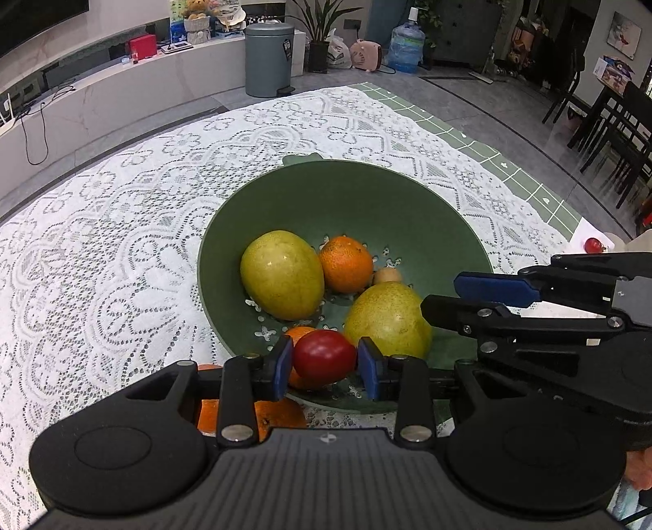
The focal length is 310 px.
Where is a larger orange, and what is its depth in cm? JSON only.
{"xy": [347, 263], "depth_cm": 23.3}
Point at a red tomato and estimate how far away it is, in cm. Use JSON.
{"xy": [322, 357], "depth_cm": 13.9}
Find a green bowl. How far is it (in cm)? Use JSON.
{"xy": [410, 230], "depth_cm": 25.8}
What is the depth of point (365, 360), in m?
0.122
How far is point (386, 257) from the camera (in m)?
0.282
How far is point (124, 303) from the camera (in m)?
0.229
